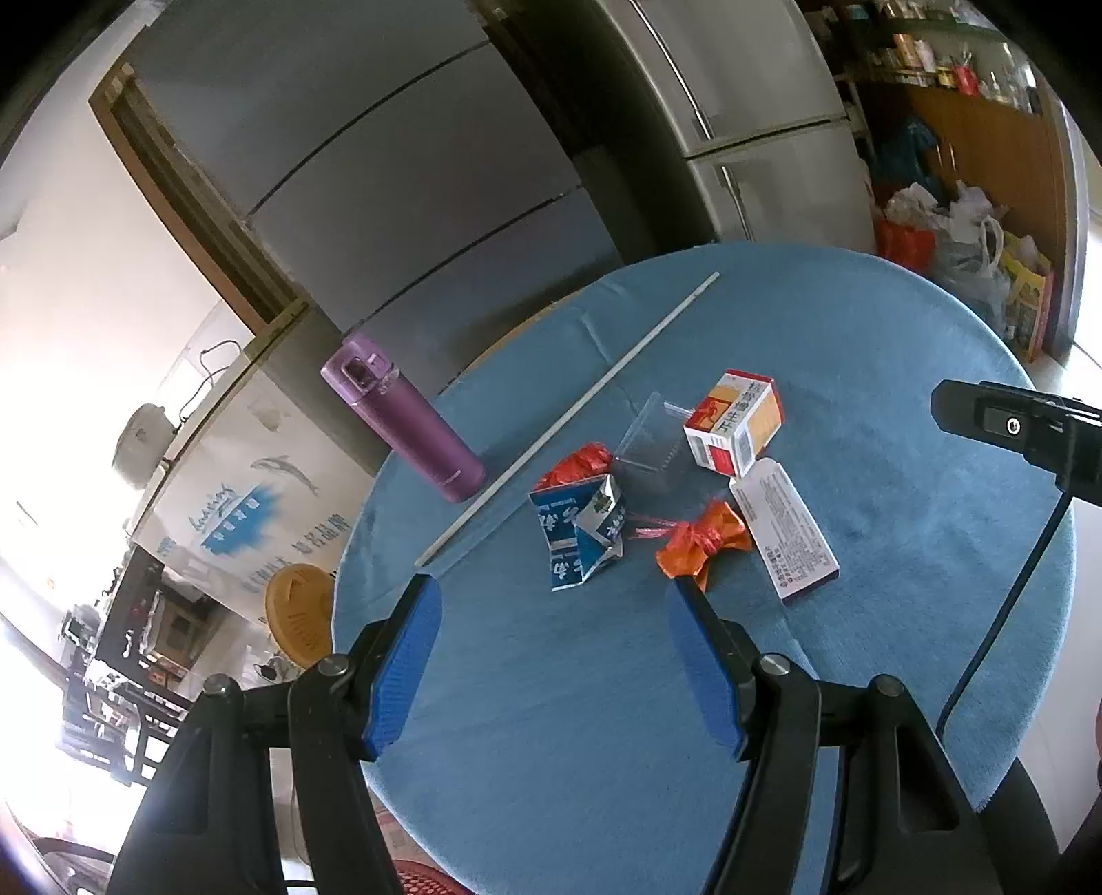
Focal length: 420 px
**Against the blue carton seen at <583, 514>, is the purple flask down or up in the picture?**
Up

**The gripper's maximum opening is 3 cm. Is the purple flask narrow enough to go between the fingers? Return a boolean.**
False

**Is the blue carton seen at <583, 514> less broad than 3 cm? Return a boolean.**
False

